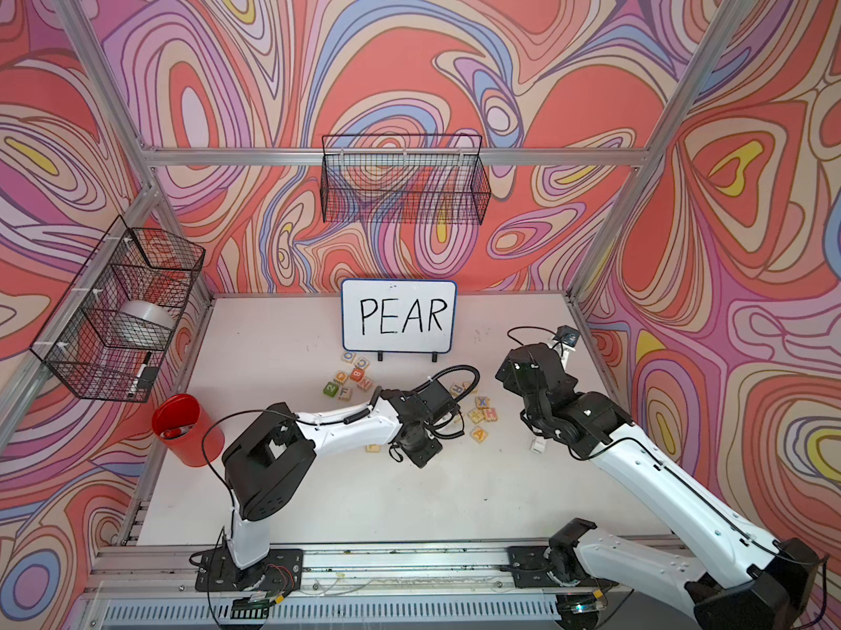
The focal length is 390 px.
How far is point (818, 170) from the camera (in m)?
0.58
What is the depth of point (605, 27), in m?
0.75
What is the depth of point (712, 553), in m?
0.41
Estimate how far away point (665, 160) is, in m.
0.89
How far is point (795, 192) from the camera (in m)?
0.61
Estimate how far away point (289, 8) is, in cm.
72.5
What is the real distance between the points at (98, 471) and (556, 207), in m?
1.25
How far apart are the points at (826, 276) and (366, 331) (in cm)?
83.8
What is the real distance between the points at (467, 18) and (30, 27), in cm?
75.8
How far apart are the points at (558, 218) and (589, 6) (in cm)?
46.8
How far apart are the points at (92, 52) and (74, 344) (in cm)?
55.9
